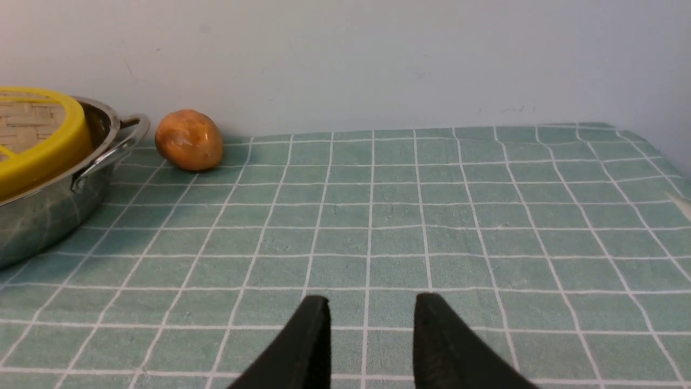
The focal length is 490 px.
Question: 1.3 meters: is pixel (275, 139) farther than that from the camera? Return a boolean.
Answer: False

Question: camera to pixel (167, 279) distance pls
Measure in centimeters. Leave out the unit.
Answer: 38.4

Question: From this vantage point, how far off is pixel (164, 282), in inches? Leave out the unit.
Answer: 15.0

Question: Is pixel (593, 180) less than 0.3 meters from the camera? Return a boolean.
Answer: False

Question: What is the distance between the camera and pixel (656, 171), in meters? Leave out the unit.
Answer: 0.486

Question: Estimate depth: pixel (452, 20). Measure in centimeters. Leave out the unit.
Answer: 50.9

